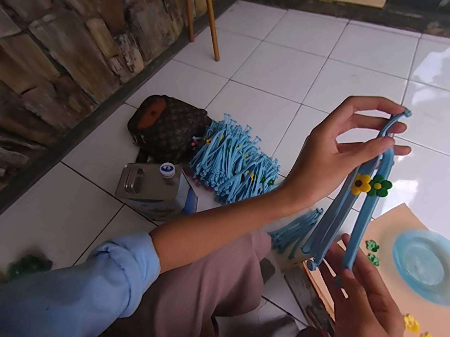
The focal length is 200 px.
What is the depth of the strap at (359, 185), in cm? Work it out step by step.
Edges: (410, 110), (309, 269)
Real size ≈ 21.2 cm
Size in the image = sqrt((410 - 309)^2 + (269 - 110)^2) = 188 px
Distance from the camera = focal length * real size / size in the image = 200 * 21.2 / 188 = 22.6 cm
